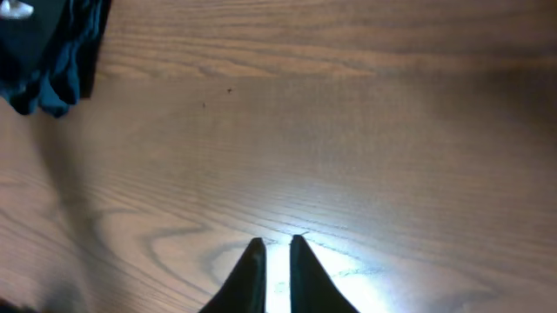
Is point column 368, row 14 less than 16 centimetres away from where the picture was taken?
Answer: No
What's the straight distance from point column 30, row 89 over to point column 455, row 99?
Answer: Around 52.5 centimetres
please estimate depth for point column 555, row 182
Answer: Around 21.5 centimetres
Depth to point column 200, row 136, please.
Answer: Around 34.0 centimetres
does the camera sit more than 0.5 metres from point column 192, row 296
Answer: No
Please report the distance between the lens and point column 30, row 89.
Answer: Around 39.3 centimetres
